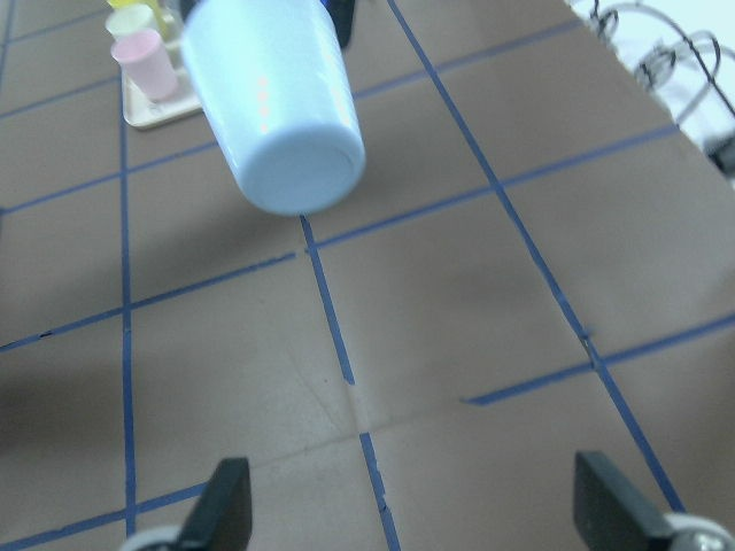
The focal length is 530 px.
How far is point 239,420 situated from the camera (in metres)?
0.55

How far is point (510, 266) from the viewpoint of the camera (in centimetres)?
59.3

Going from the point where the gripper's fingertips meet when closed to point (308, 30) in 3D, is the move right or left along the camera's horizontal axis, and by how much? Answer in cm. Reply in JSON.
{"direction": "left", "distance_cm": 3.8}

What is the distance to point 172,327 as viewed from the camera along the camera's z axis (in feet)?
2.05

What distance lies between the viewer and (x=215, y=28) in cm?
23.0

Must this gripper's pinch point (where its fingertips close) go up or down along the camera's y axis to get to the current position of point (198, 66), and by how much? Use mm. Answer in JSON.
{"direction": "up", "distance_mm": 150}

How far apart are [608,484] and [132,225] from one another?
71.8cm

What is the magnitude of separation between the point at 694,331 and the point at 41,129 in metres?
0.98

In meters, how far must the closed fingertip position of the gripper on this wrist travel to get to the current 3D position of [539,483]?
0.36

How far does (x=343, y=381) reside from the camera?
1.814ft

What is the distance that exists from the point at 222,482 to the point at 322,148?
0.14 m

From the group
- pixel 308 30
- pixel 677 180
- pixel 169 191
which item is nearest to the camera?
pixel 308 30

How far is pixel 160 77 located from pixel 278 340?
497 mm

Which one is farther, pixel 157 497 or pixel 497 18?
pixel 497 18

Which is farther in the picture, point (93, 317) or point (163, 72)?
point (163, 72)

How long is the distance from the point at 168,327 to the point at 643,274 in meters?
0.53

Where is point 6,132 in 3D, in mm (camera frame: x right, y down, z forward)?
(-609, -240, 890)

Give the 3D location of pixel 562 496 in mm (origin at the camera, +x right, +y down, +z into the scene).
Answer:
(167, 192, 462)

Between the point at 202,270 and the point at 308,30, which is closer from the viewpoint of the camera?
the point at 308,30

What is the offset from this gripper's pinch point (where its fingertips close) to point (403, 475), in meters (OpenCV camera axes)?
(0.019, 0.127, 0.333)

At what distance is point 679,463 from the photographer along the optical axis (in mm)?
461

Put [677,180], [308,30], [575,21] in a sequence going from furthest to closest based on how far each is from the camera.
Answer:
[575,21] → [677,180] → [308,30]

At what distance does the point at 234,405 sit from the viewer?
1.834 ft

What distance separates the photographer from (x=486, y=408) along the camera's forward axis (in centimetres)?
51.4

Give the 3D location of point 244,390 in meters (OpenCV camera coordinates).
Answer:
(-0.133, 0.122, 0.566)

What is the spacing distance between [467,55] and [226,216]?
16.85 inches

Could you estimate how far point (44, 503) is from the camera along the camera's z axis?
0.54 meters
